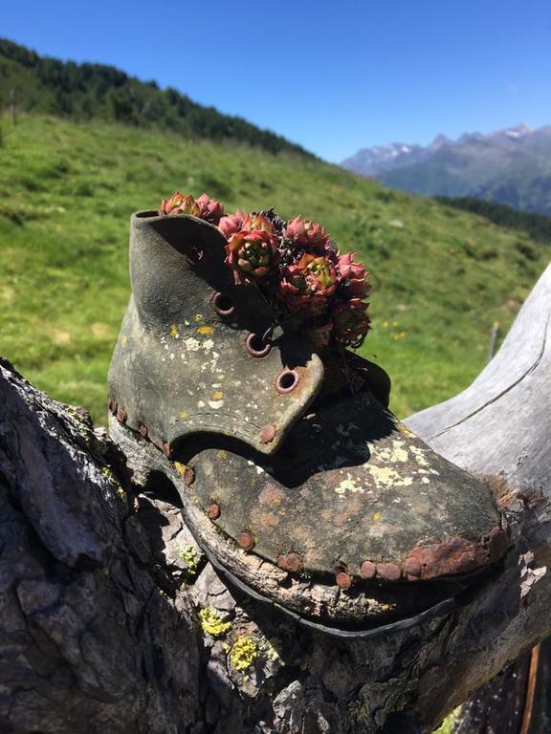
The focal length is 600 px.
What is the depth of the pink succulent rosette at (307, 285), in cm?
34.2
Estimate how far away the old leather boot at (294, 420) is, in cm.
33.8
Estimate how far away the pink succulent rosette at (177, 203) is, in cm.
37.5
